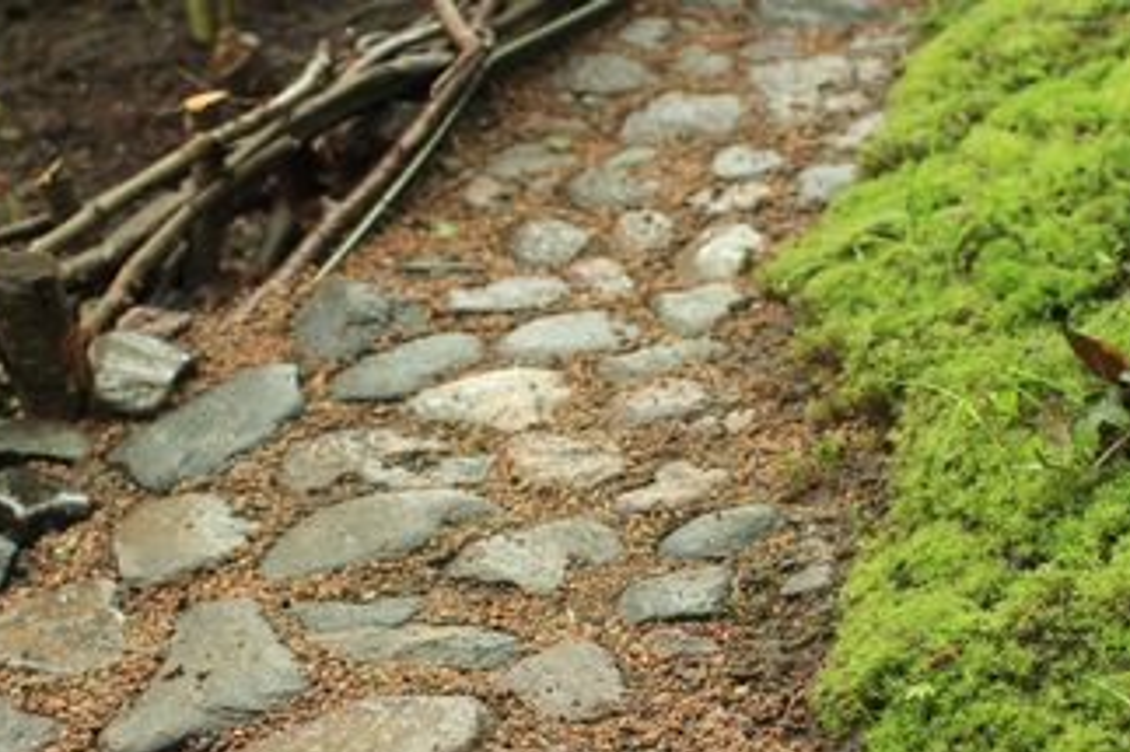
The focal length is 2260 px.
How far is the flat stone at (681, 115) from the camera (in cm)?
488.3
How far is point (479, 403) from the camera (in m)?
3.98
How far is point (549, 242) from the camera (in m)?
4.48
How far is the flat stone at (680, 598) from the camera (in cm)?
342.0
